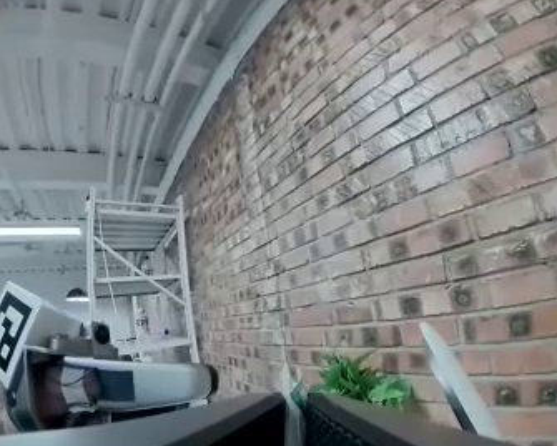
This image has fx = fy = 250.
Input: Which one is more in the foreground, the point at (358,182) or the small potted plant at pixel (359,383)? Use a full sentence.
Output: Looking at the point at (358,182) and the small potted plant at pixel (359,383), what sits nearer the lens is the small potted plant at pixel (359,383).
Input: How far is it from the small potted plant at pixel (359,383) over to the point at (358,110)? Use a full sentence.
Output: As the crow flies, the small potted plant at pixel (359,383) to the point at (358,110) is 613 mm.
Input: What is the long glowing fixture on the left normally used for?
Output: Lighting the room
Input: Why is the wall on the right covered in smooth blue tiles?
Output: The wall on the right isn't blue tile; it's made of reddish-brown and tan bricks.
Input: Could you check if the point at (270,277) is closer to the camera than 500 mm?
Output: no
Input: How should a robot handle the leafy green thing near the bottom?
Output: Gently, without crushing the leaves
Input: Range to the point at (356,285)? Use a full sentence.
Output: In this image, the depth of the point at (356,285) is roughly 554 mm.
